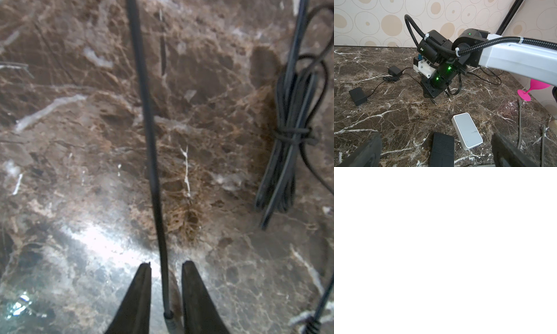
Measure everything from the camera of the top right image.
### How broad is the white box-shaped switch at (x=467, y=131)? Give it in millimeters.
74 mm wide.

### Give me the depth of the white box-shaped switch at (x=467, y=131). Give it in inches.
That's 15.1 in.

